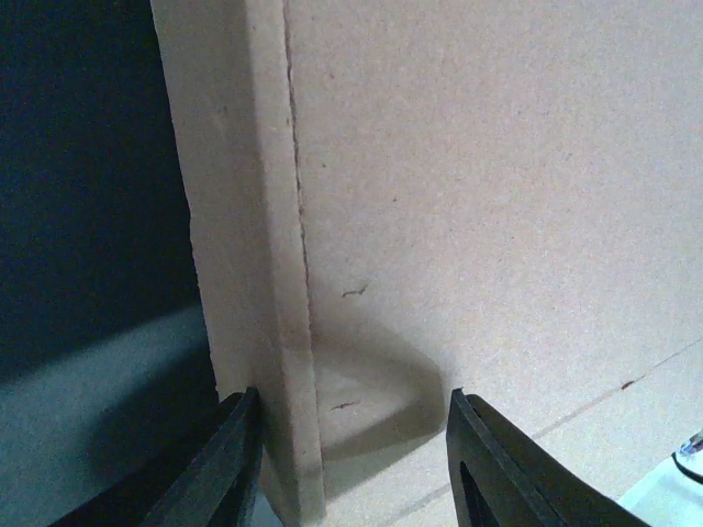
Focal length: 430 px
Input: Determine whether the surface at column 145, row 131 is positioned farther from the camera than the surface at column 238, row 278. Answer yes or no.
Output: yes
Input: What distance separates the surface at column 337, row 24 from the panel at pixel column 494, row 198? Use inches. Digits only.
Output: 1.9
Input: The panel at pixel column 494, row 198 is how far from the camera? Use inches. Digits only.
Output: 3.6
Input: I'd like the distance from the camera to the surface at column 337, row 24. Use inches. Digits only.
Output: 2.5
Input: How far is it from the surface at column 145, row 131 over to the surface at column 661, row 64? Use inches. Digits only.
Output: 5.2
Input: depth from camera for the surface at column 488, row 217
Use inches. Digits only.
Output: 3.6
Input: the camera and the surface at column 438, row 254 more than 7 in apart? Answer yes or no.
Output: no
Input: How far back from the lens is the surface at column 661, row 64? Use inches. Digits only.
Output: 4.4
